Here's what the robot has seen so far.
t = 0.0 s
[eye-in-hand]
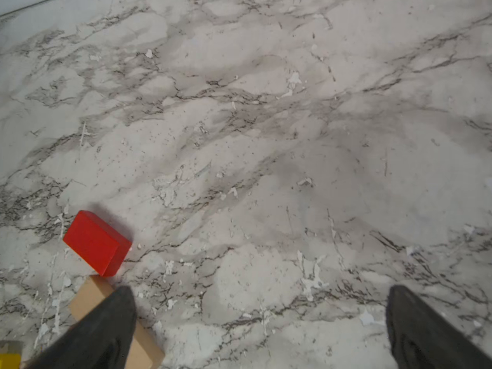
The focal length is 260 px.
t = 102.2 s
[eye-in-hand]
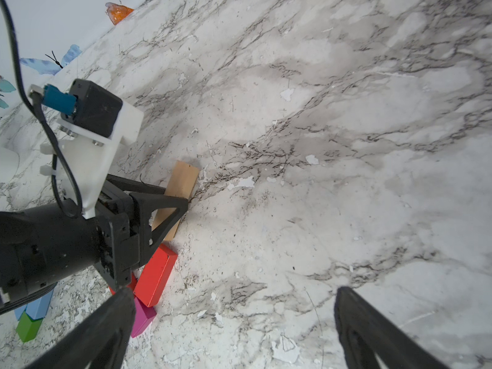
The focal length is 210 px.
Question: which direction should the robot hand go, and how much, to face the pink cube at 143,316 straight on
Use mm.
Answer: 99 mm to the left and 144 mm down

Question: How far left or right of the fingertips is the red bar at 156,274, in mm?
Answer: 86 mm to the left

